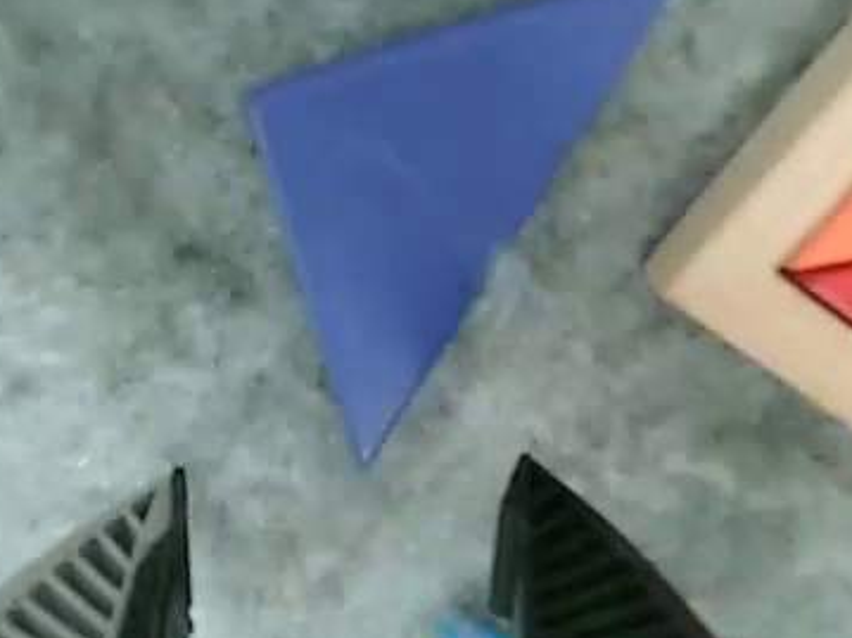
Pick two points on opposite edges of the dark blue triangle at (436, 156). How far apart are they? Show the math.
Real size ≈ 3.2 cm
Opposite edges: (301, 69), (530, 217)
Apparent size = √((530 - 301)² + (217 - 69)²) = 273 px
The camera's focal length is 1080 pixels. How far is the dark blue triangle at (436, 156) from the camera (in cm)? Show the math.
Distance = focal length × real size / apparent size = 1080 × 3.2 / 273 = 12.7 cm
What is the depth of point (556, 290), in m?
0.132
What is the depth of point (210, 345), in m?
0.134
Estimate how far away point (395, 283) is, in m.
0.129
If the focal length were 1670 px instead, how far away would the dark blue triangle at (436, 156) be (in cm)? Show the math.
Distance = focal length × real size / apparent size = 1670 × 3.2 / 273 = 19.6 cm
